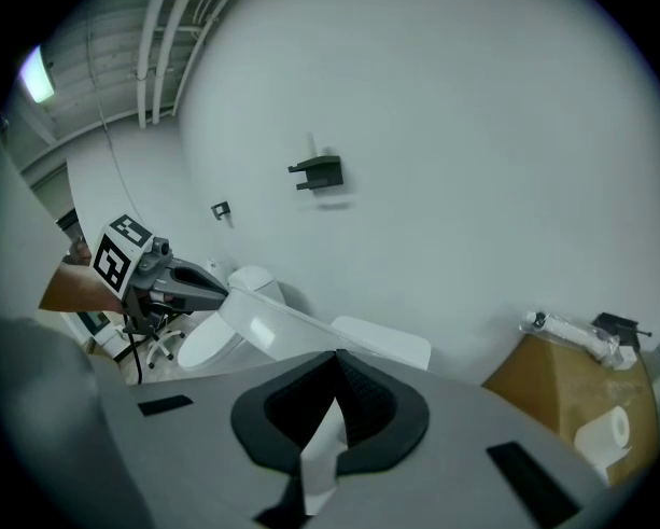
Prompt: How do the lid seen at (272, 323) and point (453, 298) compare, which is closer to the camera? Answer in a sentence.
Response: Measured from the camera, the closer of the lid seen at (272, 323) and point (453, 298) is the lid seen at (272, 323).

